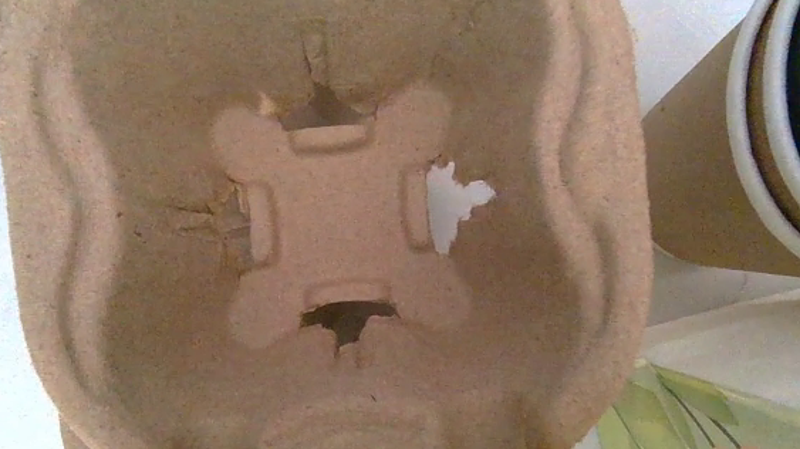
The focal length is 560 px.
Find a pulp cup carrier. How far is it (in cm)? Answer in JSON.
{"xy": [331, 230], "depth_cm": 13.1}
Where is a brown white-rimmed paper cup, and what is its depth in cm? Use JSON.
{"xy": [738, 131], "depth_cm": 11.8}
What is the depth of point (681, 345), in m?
0.155
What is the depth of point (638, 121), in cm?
9.0
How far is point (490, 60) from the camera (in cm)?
10.9
